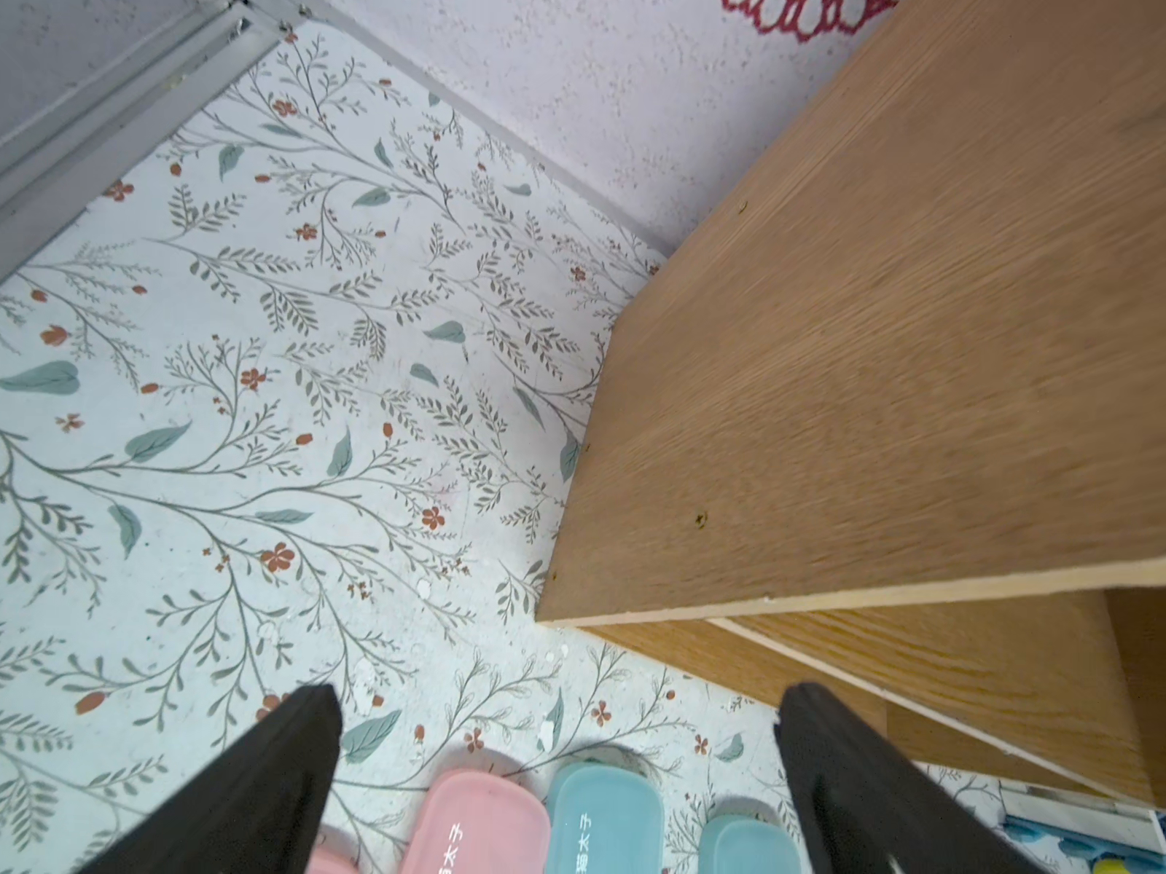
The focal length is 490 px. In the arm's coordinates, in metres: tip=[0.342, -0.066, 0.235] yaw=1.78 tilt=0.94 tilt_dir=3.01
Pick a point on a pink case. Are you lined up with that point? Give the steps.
Pink case: pixel (484, 824)
Spot straight below the gripper: (411, 670)
Error right in the image ≈ 0.044 m
Error up in the image ≈ -0.071 m
Image right, in the arm's axes = (cos(yaw), sin(yaw)) = (cos(1.78), sin(1.78)) = (-0.208, 0.978)
Image up, in the arm's axes = (-sin(yaw), cos(yaw)) = (-0.978, -0.208)
Move = error right · image right + error up · image up = 0.044 · (-0.208, 0.978) + (-0.071) · (-0.978, -0.208) = (0.060, 0.058) m
New position = tip + move = (0.342, -0.066) + (0.060, 0.058) = (0.402, -0.008) m
Distance to move = √(0.060² + 0.058²) = 0.083 m
Lined up (within 0.02 m)? 0.083 ≥ 0.02, so no
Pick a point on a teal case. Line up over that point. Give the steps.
Teal case: pixel (604, 817)
Spot straight below the gripper: (411, 670)
Error right in the image ≈ 0.115 m
Error up in the image ≈ -0.075 m
Image right, in the arm's axes = (cos(yaw), sin(yaw)) = (cos(1.78), sin(1.78)) = (-0.208, 0.978)
Image up, in the arm's axes = (-sin(yaw), cos(yaw)) = (-0.978, -0.208)
Move = error right · image right + error up · image up = 0.115 · (-0.208, 0.978) + (-0.075) · (-0.978, -0.208) = (0.049, 0.128) m
New position = tip + move = (0.342, -0.066) + (0.049, 0.128) = (0.391, 0.062) m
Distance to move = √(0.049² + 0.128²) = 0.137 m
Lined up to begin with (within 0.02 m)? 0.137 ≥ 0.02, so no
